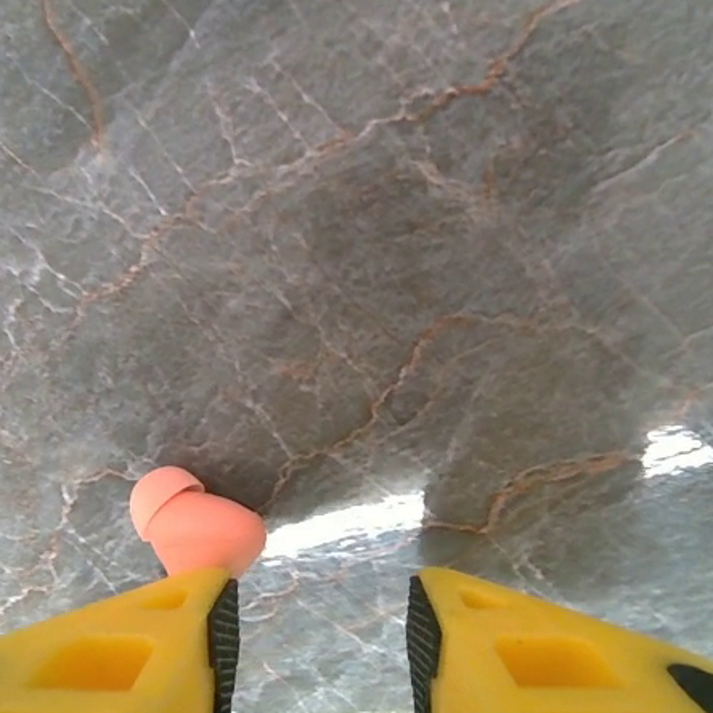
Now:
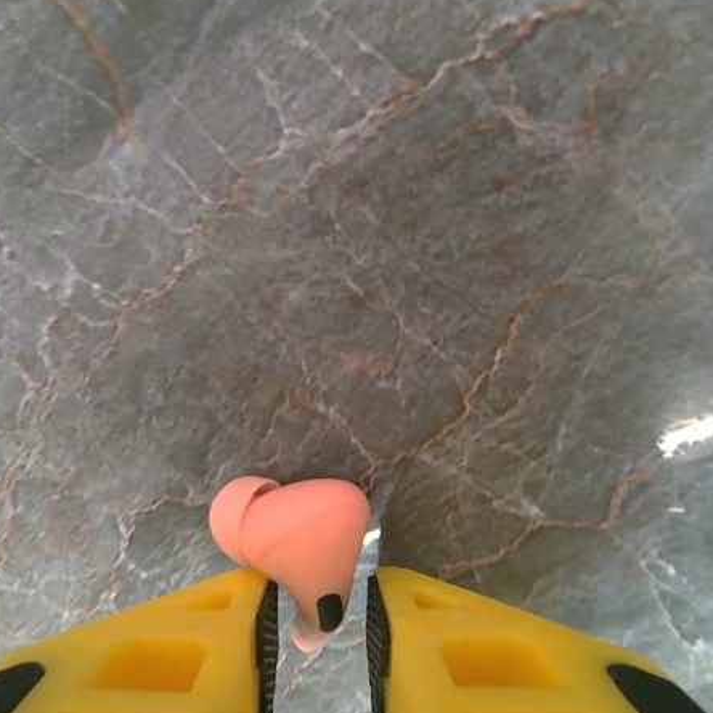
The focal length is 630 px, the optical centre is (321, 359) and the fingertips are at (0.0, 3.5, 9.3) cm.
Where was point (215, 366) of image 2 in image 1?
[160, 358]
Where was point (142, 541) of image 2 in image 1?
[83, 509]
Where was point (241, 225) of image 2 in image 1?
[192, 237]
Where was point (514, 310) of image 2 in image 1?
[418, 335]
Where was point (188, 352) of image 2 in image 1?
[137, 343]
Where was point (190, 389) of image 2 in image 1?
[136, 376]
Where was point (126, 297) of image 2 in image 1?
[86, 289]
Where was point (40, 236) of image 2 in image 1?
[15, 227]
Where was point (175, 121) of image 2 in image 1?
[142, 141]
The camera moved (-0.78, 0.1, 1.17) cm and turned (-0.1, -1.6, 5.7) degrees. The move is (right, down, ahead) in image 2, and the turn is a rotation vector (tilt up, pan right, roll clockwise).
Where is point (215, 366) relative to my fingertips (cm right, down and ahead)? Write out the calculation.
Match in image 1: (160, 358)
Lens distortion: small
With the camera's turn undone = (160, 358) rotated by (0.1, 1.6, -5.7) degrees = (179, 372)
Shift in x = 179 − 215 = -36 px
Pixels from centre = 179 − 321 = -142 px
Depth = (focal length × move right − pixels from centre × move ahead) / shift = (630 × (-0.78) − (-142) × 1.17) / (-36) = (-491.4 − (-166.14)) / (-36) = -325.26 / (-36) = 9.0 cm
Right of the camera = (x − centre x) × depth / focal length = (215 − 321) × 9.0 / 630 = -1.5 cm
Down from the camera = (y − centre y) × depth / focal length = (366 − 359) × 9.0 / 630 = 0.1 cm
Offset = (right, down, depth) − fingertips = (-1.5, 0.1, 9.0) − (0.0, 3.5, 9.3) = (-1.5, -3.4, -0.3) cm
Between the fingers? no
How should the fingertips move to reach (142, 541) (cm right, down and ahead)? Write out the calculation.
Match in image 1: (83, 509)
Lens distortion: small
With the camera's turn undone = (83, 509) rotated by (0.1, 1.6, -5.7) degrees = (119, 528)
Shift in x = 119 − 142 = -23 px
Pixels from centre = 119 − 321 = -202 px
Depth = (focal length × move right − pixels from centre × move ahead) / shift = (630 × (-0.78) − (-202) × 1.17) / (-23) = (-491.4 − (-236.34)) / (-23) = -255.06 / (-23) = 11.1 cm
Right of the camera = (x − centre x) × depth / focal length = (142 − 321) × 11.1 / 630 = -3.2 cm
Down from the camera = (y − centre y) × depth / focal length = (541 − 359) × 11.1 / 630 = 3.2 cm
Offset = (right, down, depth) − fingertips = (-3.2, 3.2, 11.1) − (0.0, 3.5, 9.3) = (-3.2, -0.3, 1.8) cm
Between the fingers? no
